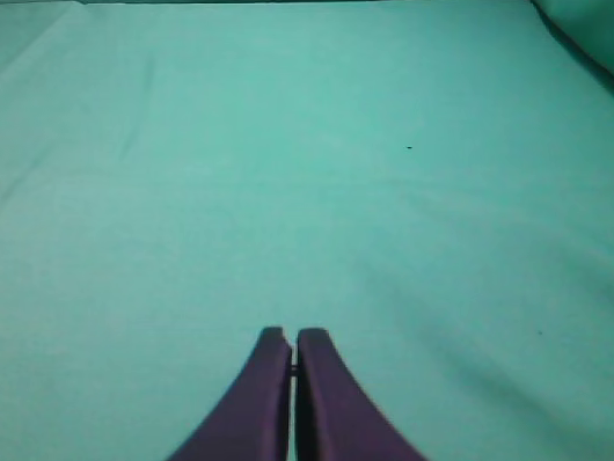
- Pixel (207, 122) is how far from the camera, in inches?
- 17.4 inches.
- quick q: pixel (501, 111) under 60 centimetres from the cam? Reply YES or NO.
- YES.
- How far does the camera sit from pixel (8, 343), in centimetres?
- 27.9 centimetres.
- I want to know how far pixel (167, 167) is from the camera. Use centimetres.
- 39.4 centimetres.
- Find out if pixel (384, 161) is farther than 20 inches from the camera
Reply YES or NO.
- NO.
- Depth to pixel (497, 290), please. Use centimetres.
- 30.2 centimetres.
